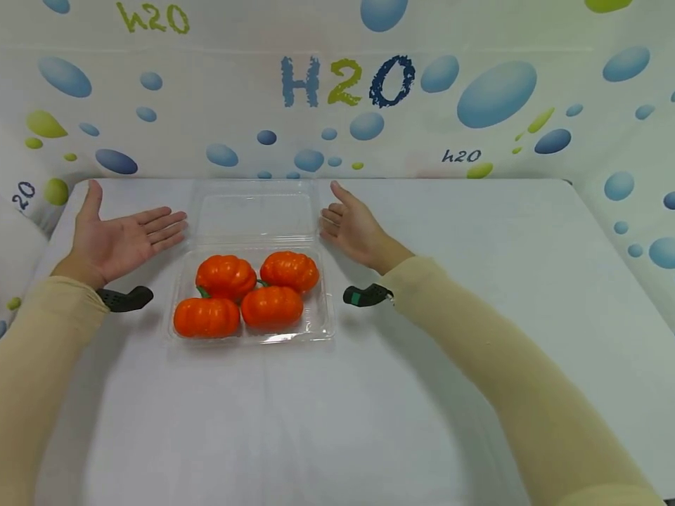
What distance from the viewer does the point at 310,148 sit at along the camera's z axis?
61.0 cm

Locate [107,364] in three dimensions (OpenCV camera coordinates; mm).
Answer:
(-306, 164, 437)

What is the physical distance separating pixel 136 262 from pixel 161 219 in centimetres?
9.1

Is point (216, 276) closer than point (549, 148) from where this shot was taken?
Yes

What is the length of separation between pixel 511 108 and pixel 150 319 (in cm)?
70.1

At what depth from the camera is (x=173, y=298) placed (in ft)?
1.48

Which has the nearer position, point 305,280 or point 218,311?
point 218,311

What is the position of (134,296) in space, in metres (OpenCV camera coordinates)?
(-0.253, 0.061, 0.410)

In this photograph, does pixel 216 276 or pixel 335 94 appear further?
pixel 335 94

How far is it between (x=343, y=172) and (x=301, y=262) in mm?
290

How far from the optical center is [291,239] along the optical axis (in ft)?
1.96

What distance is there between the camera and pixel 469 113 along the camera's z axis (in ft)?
1.94

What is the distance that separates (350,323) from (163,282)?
291 mm

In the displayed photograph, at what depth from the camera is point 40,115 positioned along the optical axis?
51.7cm

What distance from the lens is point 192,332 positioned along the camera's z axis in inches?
15.79

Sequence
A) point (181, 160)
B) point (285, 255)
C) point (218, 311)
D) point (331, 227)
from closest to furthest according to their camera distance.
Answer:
point (218, 311)
point (285, 255)
point (331, 227)
point (181, 160)

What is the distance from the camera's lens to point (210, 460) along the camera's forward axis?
0.40m

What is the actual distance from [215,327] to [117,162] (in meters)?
0.41

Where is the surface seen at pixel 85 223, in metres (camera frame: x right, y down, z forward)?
(-0.309, -0.040, 0.402)

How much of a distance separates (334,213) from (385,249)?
0.497 feet

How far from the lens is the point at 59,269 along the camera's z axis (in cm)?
38.1

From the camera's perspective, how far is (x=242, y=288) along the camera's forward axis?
45.9cm

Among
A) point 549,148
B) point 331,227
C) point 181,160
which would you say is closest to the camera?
point 331,227
